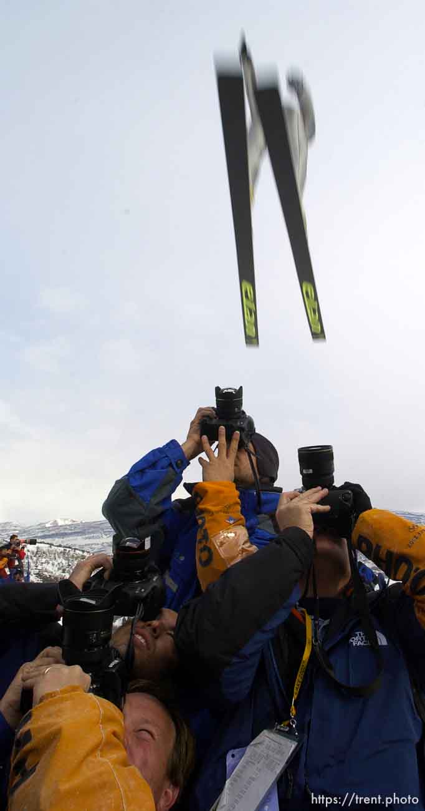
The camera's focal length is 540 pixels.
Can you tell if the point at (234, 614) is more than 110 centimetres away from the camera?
Yes.

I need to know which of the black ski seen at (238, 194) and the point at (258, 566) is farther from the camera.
black ski seen at (238, 194)

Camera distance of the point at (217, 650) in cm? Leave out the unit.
186

